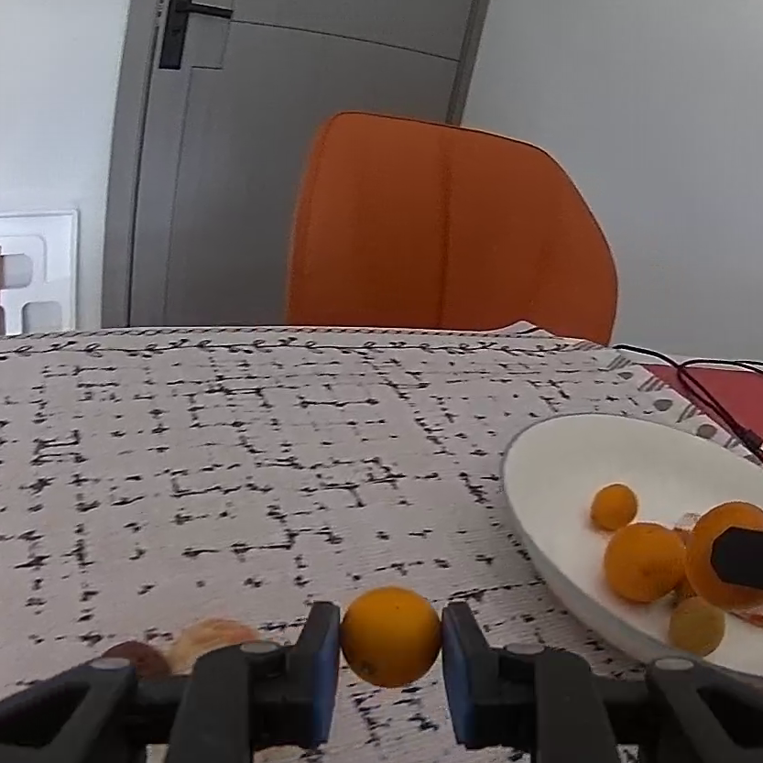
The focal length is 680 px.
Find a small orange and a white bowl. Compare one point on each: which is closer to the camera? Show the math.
Small orange: pixel (388, 628), depth ≈ 13.7 cm
White bowl: pixel (561, 459), depth ≈ 36.2 cm
Comparison: 13.7 < 36.2
Closer to the camera: small orange
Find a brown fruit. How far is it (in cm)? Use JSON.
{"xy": [699, 628], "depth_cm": 26.7}
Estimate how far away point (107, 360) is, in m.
0.409
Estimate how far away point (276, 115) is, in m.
1.493
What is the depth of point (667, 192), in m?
1.117
